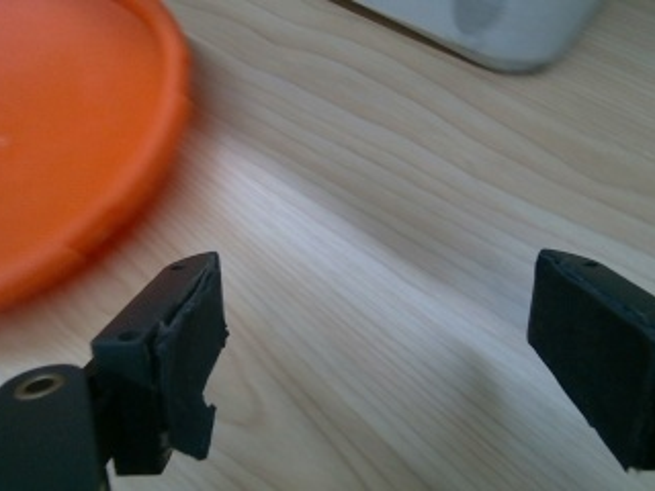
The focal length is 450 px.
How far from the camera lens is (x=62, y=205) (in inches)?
5.84

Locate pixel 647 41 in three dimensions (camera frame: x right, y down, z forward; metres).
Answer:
(0.127, -0.081, 0.171)

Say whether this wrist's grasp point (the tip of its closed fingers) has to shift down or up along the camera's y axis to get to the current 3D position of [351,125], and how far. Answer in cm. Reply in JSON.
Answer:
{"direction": "up", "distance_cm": 5.0}

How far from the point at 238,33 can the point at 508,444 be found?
0.179 metres

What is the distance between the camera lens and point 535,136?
0.153 metres

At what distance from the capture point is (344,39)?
0.593ft

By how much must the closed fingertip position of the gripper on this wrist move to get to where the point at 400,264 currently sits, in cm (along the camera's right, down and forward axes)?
(1.0, -0.1, 2.3)

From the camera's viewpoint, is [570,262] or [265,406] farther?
[265,406]

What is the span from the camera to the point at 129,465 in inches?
2.54

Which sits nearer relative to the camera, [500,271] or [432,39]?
[500,271]

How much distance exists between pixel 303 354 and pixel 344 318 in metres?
0.016

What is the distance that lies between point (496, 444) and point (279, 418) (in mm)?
56

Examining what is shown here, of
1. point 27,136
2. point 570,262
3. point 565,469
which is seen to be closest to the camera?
point 570,262

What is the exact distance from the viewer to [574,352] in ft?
0.264

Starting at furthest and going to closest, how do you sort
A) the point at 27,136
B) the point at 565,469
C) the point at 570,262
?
the point at 27,136 → the point at 565,469 → the point at 570,262

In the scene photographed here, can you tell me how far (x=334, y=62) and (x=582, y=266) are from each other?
0.128m

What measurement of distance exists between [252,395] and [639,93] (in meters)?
0.170

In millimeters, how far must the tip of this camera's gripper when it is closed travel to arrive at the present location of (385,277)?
22

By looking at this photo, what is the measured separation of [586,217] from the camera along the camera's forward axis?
0.137 m

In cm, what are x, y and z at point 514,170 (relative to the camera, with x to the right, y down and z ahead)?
(6.3, -2.5, 14.7)

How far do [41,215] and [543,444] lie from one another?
0.164 meters

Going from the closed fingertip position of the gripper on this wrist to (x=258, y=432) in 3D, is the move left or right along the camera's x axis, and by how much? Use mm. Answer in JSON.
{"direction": "left", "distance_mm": 30}

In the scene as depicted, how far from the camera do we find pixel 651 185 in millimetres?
141

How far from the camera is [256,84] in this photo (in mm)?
172

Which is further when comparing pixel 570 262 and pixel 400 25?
pixel 400 25

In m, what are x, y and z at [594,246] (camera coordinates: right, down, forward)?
(0.082, 0.000, 0.133)

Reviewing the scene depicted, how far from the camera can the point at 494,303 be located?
127 mm
